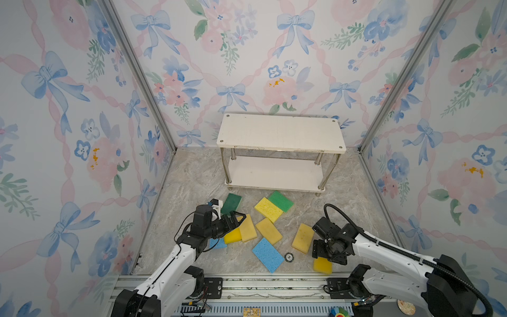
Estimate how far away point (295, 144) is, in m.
0.763
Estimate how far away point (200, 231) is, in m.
0.660
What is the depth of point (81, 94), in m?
0.596
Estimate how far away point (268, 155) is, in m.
1.195
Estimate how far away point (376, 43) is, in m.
0.822
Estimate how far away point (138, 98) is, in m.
0.914
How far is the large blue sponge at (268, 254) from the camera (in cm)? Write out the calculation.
Edge pixels: (257, 243), (279, 266)
Actual size ≈ 12.4 cm
Size in pixels = √((279 - 257)² + (266 - 243)²) = 32 px
Focal length ≈ 200 px
Distance = focal length × actual size / size in pixels = 200 × 12.4 / 32 = 77.5 cm
